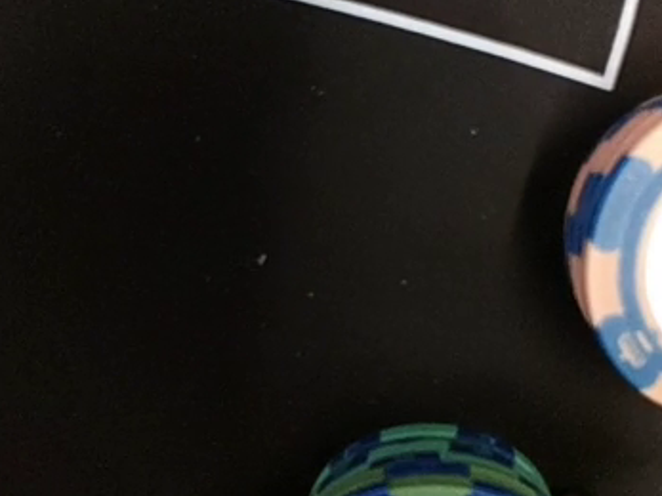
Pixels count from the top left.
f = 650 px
Query: What's the distance to the surface at x=481, y=470 from the camera position? [cm] Leave out the unit.
Result: 7.9
Query: I'm wondering how far the surface at x=113, y=100 is from the surface at x=287, y=489. [cm] Leave out the unit.
Result: 6.4
Query: Quick one: depth of the surface at x=567, y=416? [cm] Leave out the unit.
Result: 8.8
Query: What is the distance between the camera and the surface at x=113, y=100? [cm] Leave out the unit.
Result: 8.8
Query: Estimate how far from the lens the surface at x=407, y=372 is. [cm] Leave out the unit.
Result: 9.0
